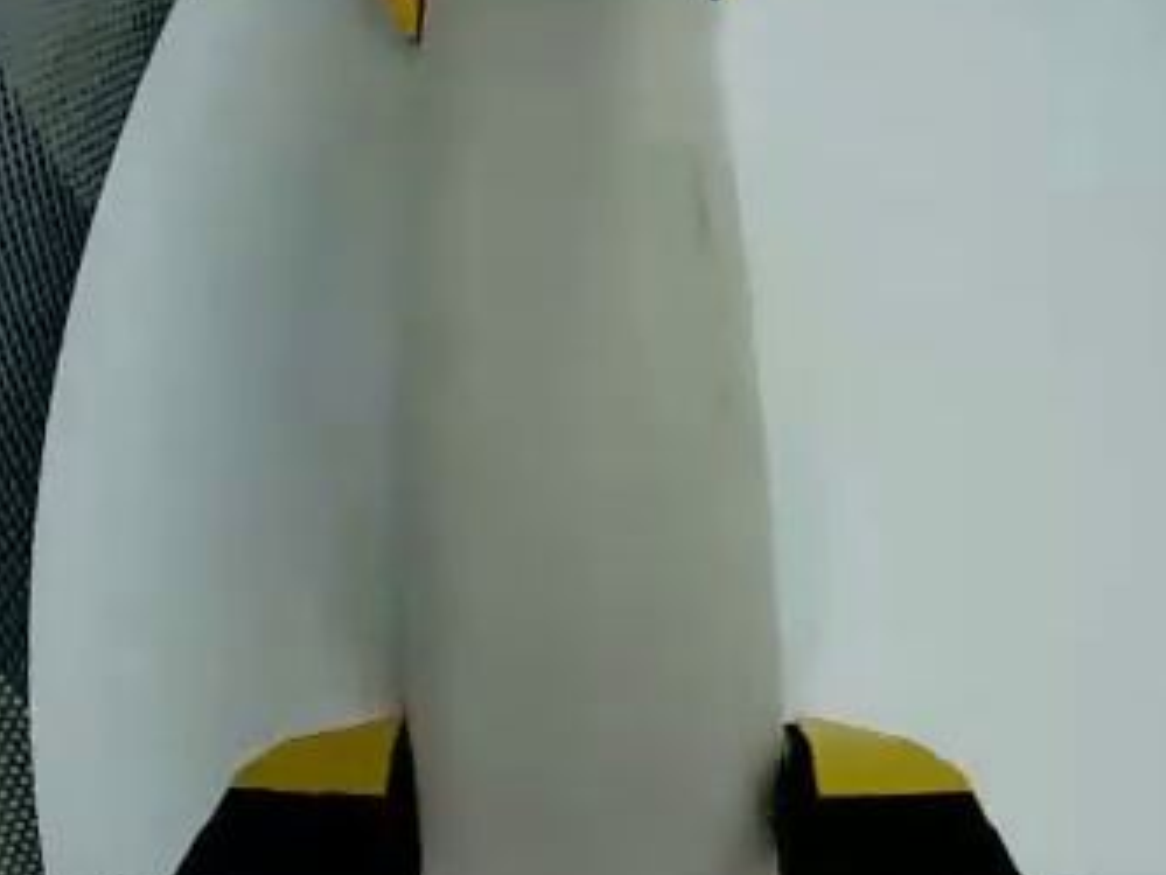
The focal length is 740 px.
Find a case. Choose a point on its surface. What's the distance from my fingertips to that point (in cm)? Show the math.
Where the fingertips would meet: at (642, 705), depth: about 12.8 cm
Case: at (583, 393), depth: about 10.8 cm
Ahead = object depth - fingertip depth = 10.8 - 12.8 = -2.0 cm
Right of the fingertips: about -1.1 cm
Down from the fingertips: about -5.7 cm
Distance = sqrt(ahead^2 + right^2 + down^2) = sqrt((-2.0)^2 + (-1.1)^2 + (-5.7)^2) = 6.1 cm
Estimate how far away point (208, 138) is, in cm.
14.9
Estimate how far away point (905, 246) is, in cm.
15.1
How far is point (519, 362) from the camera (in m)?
0.11
